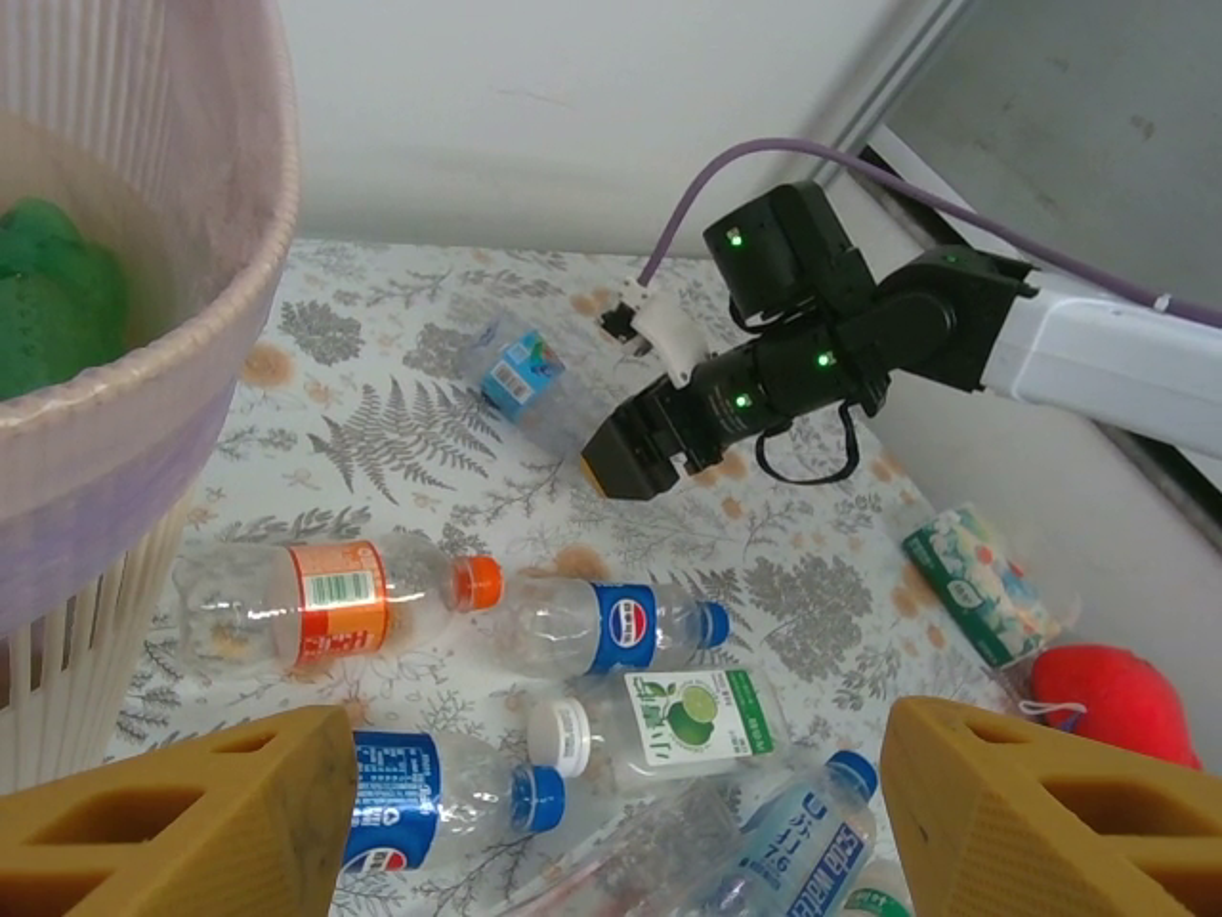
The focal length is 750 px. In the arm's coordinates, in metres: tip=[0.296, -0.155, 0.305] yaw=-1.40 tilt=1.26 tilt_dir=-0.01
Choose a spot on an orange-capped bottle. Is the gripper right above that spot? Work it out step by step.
Orange-capped bottle: at (323, 597)
Where the gripper would land: below the image
Offset right in the image ≈ -0.024 m
Offset up in the image ≈ 0.155 m
Image right, in the arm's axes = (cos(yaw), sin(yaw)) = (cos(-1.40), sin(-1.40)) = (0.170, -0.985)
Image up, in the arm's axes = (-sin(yaw), cos(yaw)) = (0.985, 0.170)
Move = offset right × image right + offset up × image up = -0.024 × (0.170, -0.985) + 0.155 × (0.985, 0.170) = (0.149, 0.050) m
New position = tip + move = (0.296, -0.155) + (0.149, 0.050) = (0.445, -0.105) m
Distance to move = √(0.149² + 0.050²) = 0.157 m
Lined up (within 0.02 m)? 0.157 ≥ 0.02, so no
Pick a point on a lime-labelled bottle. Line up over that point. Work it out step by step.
Lime-labelled bottle: at (684, 717)
Where the gripper would land: below the image
Offset right in the image ≈ 0.184 m
Offset up in the image ≈ 0.149 m
Image right, in the arm's axes = (cos(yaw), sin(yaw)) = (cos(-1.40), sin(-1.40)) = (0.170, -0.985)
Image up, in the arm's axes = (-sin(yaw), cos(yaw)) = (0.985, 0.170)
Move = offset right × image right + offset up × image up = 0.184 × (0.170, -0.985) + 0.149 × (0.985, 0.170) = (0.178, -0.156) m
New position = tip + move = (0.296, -0.155) + (0.178, -0.156) = (0.474, -0.311) m
Distance to move = √(0.178² + (-0.156)²) = 0.237 m
Lined up already (within 0.02 m)? 0.237 ≥ 0.02, so no
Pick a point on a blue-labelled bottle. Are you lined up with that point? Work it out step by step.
Blue-labelled bottle: at (611, 623)
Where the gripper would land: below the image
Offset right in the image ≈ 0.131 m
Offset up in the image ≈ 0.188 m
Image right, in the arm's axes = (cos(yaw), sin(yaw)) = (cos(-1.40), sin(-1.40)) = (0.170, -0.985)
Image up, in the arm's axes = (-sin(yaw), cos(yaw)) = (0.985, 0.170)
Move = offset right × image right + offset up × image up = 0.131 × (0.170, -0.985) + 0.188 × (0.985, 0.170) = (0.207, -0.097) m
New position = tip + move = (0.296, -0.155) + (0.207, -0.097) = (0.503, -0.252) m
Distance to move = √(0.207² + (-0.097)²) = 0.229 m
Lined up (within 0.02 m)? 0.229 ≥ 0.02, so no
